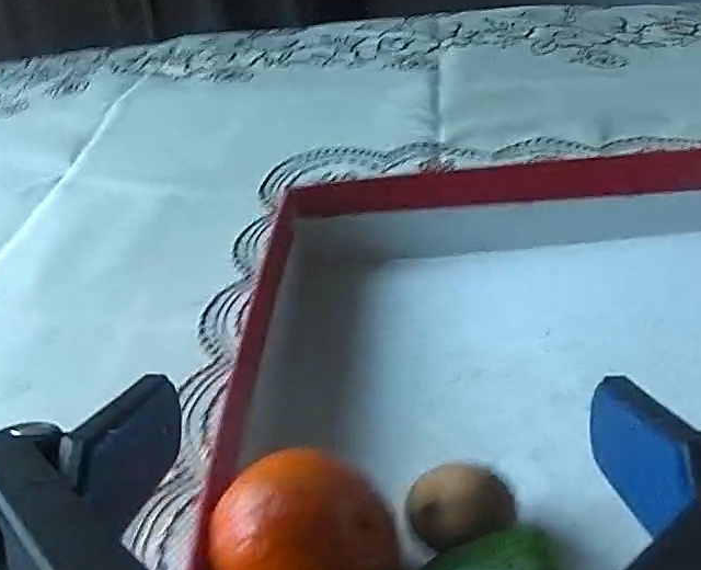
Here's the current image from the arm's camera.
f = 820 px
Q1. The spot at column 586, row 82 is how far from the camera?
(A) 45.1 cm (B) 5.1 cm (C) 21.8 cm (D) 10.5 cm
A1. A

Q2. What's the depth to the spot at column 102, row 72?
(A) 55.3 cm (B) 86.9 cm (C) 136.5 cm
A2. A

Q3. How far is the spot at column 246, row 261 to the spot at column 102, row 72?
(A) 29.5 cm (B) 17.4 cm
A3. A

